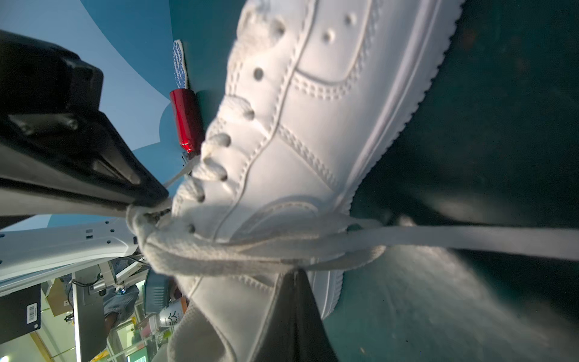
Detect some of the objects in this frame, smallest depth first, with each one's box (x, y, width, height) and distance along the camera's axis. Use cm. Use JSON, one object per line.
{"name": "white sneaker", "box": [128, 0, 334, 361], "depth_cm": 6.6}
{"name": "red cylindrical object", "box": [170, 89, 34, 65], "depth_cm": 40.4}
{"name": "white bottle", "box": [159, 297, 28, 30], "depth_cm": 65.7}
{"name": "computer monitor", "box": [72, 265, 35, 97], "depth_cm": 76.1}

